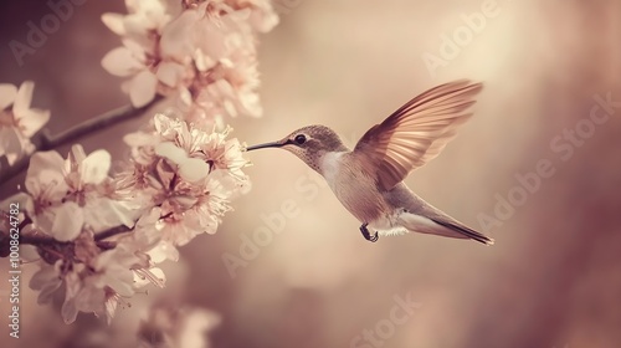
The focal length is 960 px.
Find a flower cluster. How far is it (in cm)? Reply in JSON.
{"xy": [127, 211], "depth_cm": 29.3}
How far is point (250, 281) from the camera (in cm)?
34.7
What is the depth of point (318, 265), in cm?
35.2
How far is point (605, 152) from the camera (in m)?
0.37
